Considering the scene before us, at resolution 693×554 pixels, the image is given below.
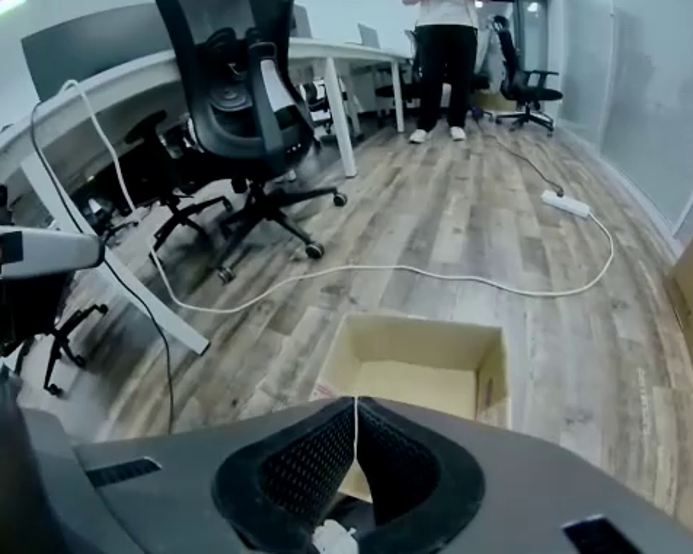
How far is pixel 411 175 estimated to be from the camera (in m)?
1.139

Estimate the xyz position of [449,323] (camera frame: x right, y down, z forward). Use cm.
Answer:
(17.5, 7.9, 34.7)

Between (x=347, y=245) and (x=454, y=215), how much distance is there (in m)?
0.445

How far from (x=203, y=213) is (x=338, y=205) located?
1179 millimetres

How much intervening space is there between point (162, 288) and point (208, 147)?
838 mm

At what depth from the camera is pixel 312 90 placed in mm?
2317

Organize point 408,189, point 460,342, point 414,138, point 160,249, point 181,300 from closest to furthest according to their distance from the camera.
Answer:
1. point 460,342
2. point 181,300
3. point 408,189
4. point 160,249
5. point 414,138

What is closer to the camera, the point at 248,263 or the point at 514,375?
the point at 514,375

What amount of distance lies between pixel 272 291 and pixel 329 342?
0.304 meters

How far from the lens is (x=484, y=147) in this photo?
51.01 inches

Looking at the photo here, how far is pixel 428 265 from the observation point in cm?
65.7

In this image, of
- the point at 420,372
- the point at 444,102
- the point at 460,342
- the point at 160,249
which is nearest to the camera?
the point at 460,342

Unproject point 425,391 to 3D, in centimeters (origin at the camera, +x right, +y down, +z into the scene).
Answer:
(16.1, 23.6, 39.9)

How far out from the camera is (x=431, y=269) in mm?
642

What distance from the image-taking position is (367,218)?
2.998 ft

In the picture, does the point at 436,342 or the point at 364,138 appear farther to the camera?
the point at 364,138

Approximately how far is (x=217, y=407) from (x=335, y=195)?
0.943 meters

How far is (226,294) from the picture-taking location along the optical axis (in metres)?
0.791

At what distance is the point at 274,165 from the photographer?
0.621 metres

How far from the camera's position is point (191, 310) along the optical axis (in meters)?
0.780

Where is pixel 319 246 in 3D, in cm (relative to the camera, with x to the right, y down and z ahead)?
(-9.7, -10.9, 78.1)

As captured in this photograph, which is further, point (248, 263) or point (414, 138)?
point (414, 138)

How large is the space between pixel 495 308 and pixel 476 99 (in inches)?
112.28
